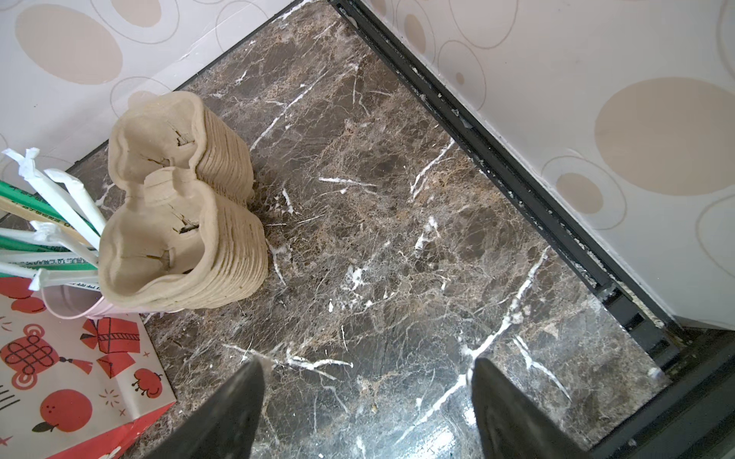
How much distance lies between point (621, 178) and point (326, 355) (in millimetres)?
371

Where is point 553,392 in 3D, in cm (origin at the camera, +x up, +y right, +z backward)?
(-15.9, 19.4, -26.6)

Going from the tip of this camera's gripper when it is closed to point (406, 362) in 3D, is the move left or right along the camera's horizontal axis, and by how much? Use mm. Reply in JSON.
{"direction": "right", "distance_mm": 46}

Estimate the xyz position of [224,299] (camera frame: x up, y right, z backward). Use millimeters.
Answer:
(-71, -152, -276)

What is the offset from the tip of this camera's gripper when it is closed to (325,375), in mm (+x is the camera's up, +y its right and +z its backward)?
(-112, -49, -210)

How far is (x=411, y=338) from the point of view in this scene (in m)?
0.300

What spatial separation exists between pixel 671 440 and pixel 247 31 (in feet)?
2.557

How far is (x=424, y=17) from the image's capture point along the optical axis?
380 mm

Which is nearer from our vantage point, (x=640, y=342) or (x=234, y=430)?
(x=234, y=430)

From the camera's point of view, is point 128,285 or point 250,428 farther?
point 128,285

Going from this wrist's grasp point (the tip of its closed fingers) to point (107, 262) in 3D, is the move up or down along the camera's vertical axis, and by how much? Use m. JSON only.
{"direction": "up", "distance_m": 0.022}

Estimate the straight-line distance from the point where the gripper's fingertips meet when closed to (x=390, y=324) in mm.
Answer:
222

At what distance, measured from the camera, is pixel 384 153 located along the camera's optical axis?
1.187 ft

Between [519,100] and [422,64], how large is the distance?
18.5 centimetres

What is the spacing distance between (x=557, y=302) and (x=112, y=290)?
0.431 metres

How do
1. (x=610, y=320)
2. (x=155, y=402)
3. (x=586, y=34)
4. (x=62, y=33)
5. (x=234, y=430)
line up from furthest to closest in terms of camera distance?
(x=62, y=33)
(x=155, y=402)
(x=610, y=320)
(x=586, y=34)
(x=234, y=430)

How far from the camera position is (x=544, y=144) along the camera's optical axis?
32.9cm

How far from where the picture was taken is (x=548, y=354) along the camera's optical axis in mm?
274

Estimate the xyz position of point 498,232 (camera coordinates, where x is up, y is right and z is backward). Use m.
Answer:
(-0.005, 0.160, -0.312)

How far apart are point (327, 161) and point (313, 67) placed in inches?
6.45

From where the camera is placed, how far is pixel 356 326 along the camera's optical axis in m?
0.314

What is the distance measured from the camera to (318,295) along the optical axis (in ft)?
1.081

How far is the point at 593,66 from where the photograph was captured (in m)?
0.229

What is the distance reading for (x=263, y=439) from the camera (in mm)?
300

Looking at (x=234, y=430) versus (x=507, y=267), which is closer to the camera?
(x=234, y=430)

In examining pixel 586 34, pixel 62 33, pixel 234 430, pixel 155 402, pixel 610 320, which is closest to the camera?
pixel 234 430

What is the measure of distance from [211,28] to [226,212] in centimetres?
39.8
